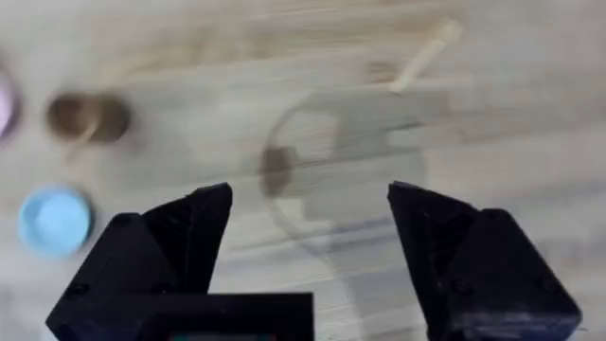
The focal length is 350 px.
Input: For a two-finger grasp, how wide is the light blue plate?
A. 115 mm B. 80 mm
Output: B.
